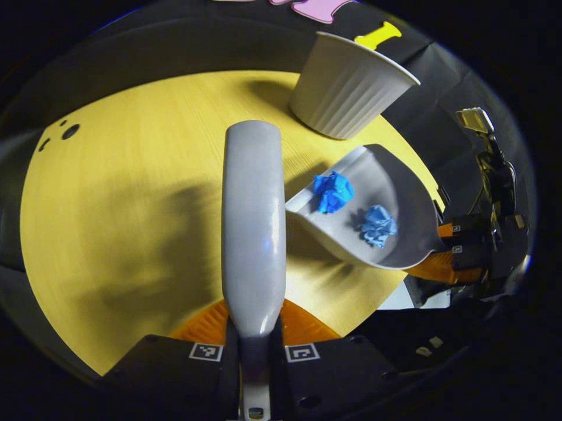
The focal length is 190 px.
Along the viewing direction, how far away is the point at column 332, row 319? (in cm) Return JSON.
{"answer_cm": 22.3}
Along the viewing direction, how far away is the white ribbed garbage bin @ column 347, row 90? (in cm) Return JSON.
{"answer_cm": 23.7}
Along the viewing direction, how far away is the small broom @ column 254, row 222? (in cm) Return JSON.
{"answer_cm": 10.1}
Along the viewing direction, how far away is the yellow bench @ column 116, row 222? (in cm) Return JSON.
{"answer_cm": 17.1}
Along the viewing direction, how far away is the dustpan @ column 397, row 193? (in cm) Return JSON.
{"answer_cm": 28.0}
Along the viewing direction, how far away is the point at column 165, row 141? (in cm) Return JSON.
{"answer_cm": 23.9}
